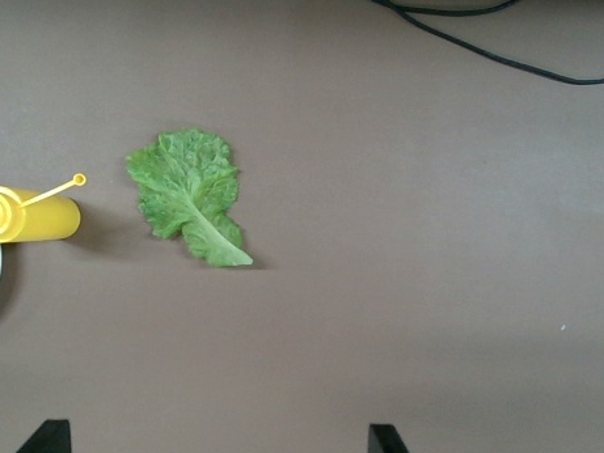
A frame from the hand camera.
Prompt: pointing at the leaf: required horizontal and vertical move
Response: Move 2.6 inches to the left and 3.8 inches up to align with the leaf.

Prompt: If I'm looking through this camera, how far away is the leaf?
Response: 21.4 inches from the camera.

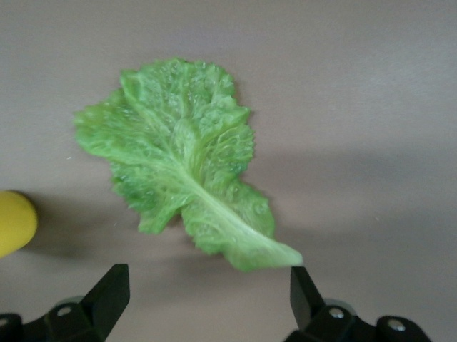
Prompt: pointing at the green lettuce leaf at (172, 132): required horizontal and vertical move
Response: Move 1.1 inches to the left and 3.3 inches up to align with the green lettuce leaf.

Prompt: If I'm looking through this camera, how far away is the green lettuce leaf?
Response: 7.5 inches from the camera.

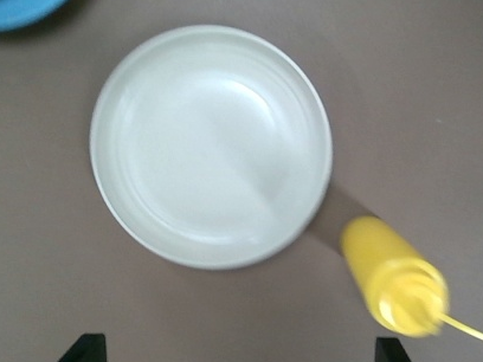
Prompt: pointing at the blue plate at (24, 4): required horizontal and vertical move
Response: Move 7.7 inches to the left and 7.1 inches up to align with the blue plate.

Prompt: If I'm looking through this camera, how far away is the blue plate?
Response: 14.9 inches from the camera.

